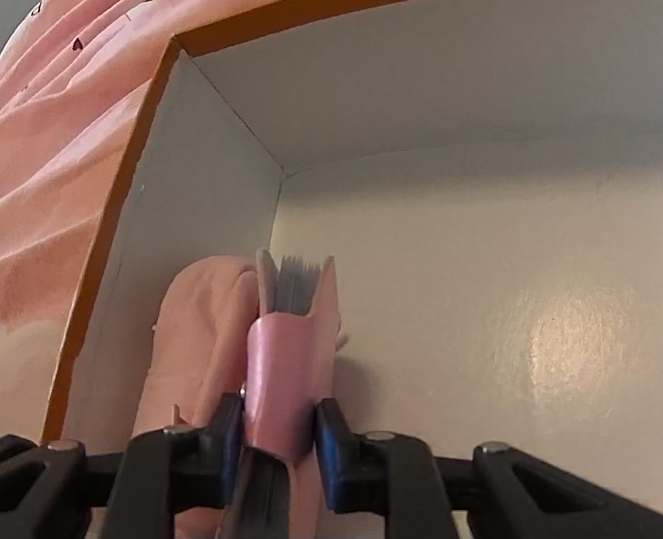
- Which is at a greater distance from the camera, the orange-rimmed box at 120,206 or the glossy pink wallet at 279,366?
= orange-rimmed box
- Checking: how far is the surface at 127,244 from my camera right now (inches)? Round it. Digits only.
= 8
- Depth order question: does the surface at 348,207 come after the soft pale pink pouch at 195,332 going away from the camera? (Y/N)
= Y.
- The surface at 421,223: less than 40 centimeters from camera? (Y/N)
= Y.
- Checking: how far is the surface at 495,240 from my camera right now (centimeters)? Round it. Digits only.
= 24
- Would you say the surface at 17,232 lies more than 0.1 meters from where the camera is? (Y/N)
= Y.
